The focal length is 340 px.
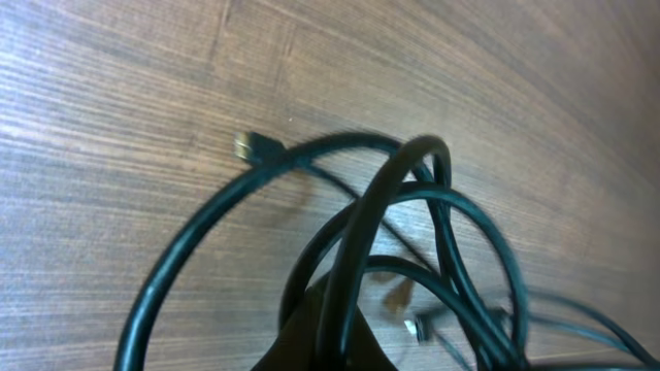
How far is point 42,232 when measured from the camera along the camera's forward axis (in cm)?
14.3

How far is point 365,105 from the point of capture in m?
0.22

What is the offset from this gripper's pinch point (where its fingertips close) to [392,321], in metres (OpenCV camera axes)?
(0.049, 0.071, 0.163)

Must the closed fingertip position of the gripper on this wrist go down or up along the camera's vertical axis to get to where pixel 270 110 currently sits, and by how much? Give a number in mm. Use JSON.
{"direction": "up", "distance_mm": 76}

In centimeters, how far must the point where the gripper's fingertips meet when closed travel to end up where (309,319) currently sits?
2.4

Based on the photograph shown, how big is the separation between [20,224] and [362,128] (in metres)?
0.18

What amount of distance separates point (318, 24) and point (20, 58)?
0.14m

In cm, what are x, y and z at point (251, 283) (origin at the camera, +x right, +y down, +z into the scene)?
(-4.7, 5.7, 19.5)

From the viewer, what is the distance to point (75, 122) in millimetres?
144

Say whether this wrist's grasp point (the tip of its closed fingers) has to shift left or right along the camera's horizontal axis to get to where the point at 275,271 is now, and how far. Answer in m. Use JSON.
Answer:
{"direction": "left", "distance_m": 0.032}

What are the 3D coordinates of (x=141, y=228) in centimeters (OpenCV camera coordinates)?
(-9.2, 2.0, 16.2)

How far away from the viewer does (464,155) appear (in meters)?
0.27

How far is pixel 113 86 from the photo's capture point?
14.9cm

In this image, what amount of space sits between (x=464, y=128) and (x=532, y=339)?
0.28 m

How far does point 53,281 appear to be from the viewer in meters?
0.15

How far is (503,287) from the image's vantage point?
0.33 metres

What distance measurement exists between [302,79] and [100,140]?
0.349 ft

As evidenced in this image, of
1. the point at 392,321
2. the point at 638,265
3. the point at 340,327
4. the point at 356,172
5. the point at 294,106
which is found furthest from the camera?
the point at 638,265

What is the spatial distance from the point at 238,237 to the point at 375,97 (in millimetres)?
124

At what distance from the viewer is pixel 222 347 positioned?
0.19m

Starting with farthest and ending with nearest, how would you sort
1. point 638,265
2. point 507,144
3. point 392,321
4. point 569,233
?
1. point 638,265
2. point 569,233
3. point 507,144
4. point 392,321

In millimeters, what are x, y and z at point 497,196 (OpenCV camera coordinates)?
(153, 9, 304)

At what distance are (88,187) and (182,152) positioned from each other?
0.140 ft

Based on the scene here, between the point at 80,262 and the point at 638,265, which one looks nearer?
the point at 80,262

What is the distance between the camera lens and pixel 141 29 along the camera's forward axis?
0.15 m

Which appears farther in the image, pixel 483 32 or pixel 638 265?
pixel 638 265

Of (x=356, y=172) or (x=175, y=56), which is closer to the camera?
(x=175, y=56)
